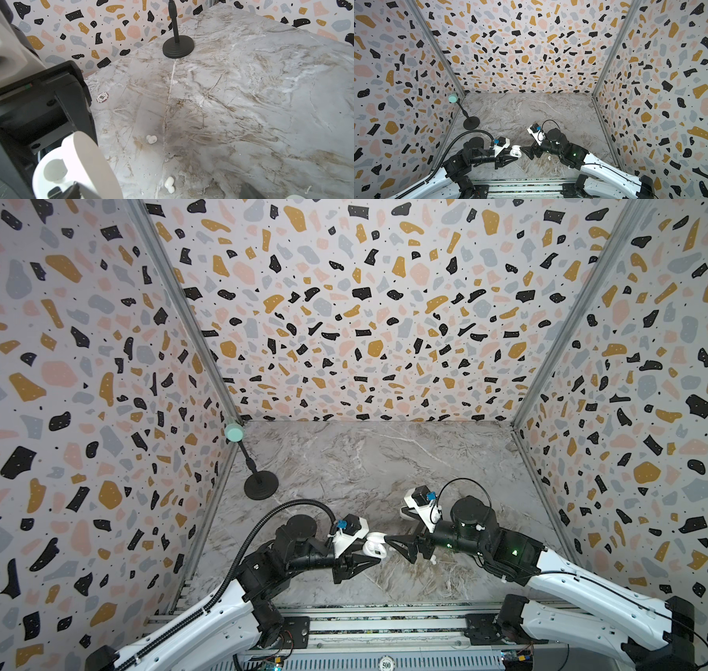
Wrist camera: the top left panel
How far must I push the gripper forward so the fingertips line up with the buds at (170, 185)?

About 15.1 cm.

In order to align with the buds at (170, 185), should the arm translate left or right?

Confirmed: right.

